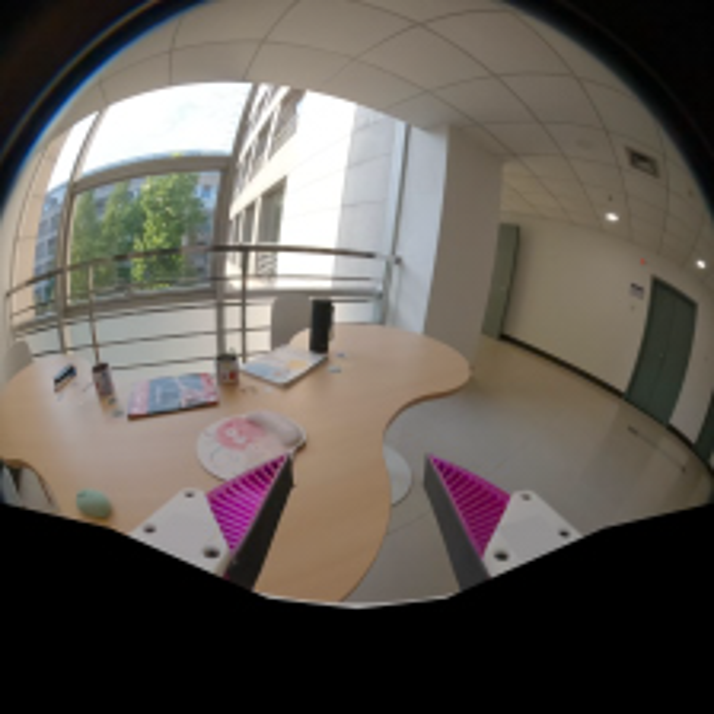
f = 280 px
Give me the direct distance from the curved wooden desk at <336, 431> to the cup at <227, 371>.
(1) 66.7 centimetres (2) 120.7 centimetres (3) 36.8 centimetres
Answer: (3) 36.8 centimetres
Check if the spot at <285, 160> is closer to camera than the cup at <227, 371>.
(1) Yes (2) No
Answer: (2) No
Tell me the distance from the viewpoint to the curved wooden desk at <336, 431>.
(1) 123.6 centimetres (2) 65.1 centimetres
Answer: (2) 65.1 centimetres
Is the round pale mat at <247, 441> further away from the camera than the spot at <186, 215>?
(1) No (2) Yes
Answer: (1) No
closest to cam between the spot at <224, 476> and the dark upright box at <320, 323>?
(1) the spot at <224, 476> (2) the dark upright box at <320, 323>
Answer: (1) the spot at <224, 476>
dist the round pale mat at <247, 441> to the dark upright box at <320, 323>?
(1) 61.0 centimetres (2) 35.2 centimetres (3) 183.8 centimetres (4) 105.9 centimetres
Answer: (1) 61.0 centimetres
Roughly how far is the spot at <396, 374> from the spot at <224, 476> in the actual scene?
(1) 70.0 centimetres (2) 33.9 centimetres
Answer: (1) 70.0 centimetres
